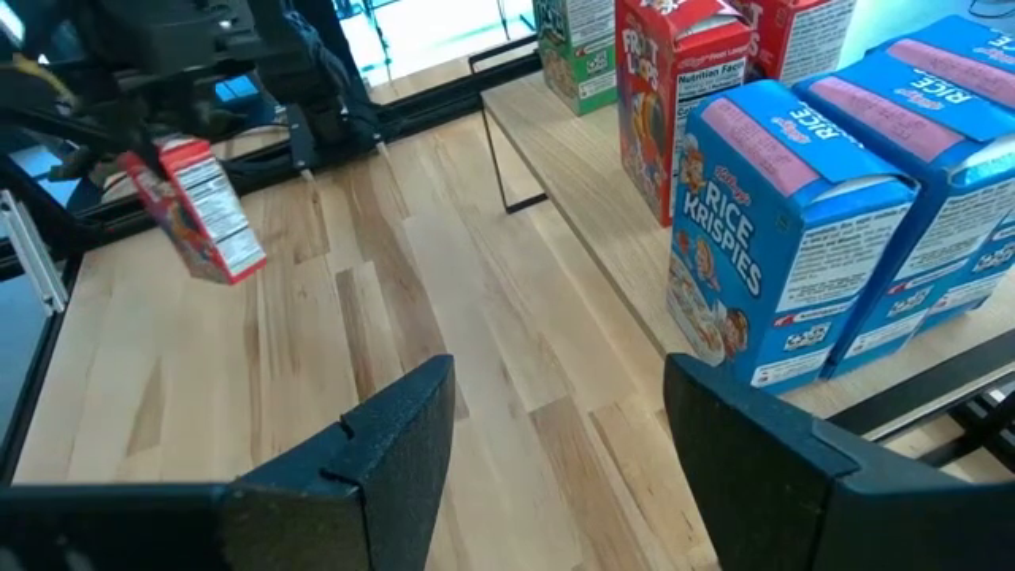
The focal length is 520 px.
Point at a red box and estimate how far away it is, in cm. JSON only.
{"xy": [192, 203], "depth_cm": 41.6}
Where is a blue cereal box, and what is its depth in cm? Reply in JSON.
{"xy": [795, 200], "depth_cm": 15.5}
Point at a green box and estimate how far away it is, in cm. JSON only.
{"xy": [579, 45], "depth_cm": 38.1}
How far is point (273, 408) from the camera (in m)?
0.47
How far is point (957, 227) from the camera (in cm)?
16.8
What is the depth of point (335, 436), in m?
0.07
